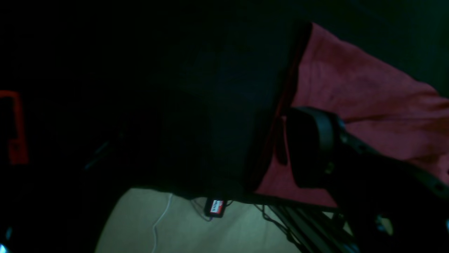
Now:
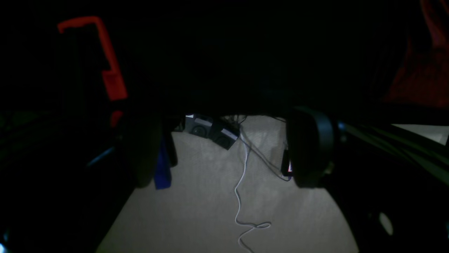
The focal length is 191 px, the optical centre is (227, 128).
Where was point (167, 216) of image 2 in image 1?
out of view
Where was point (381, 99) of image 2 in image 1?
[257, 192]
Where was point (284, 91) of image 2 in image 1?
[187, 177]
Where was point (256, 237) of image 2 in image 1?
out of view
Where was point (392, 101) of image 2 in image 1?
[265, 194]
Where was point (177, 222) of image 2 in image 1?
out of view
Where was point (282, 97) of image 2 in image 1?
[185, 181]
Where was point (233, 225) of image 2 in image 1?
out of view
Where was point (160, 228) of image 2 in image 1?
out of view
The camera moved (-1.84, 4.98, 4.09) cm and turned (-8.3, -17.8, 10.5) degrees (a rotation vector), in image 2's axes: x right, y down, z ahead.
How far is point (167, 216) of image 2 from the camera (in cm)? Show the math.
Same point in image 1: out of view, so can't triangulate
Estimated depth ≈ 20.2 cm
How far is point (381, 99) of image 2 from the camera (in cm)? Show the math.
Same point in image 1: (257, 192)
Lens distortion: small
With the camera's turn undone = (257, 192) rotated by (8.3, 17.8, -10.5) degrees = (331, 155)
Disparity in y = 155 − 99 = 56 px
Pixels from centre = 155 − 128 = 27 px
Depth = (focal length × move down − pixels from centre × move ahead) ÷ disparity = (191 × 4.98 − 27 × 4.09) ÷ 56 = (951.18 − 110.43) ÷ 56 = 840.75 ÷ 56 = 15.0 cm
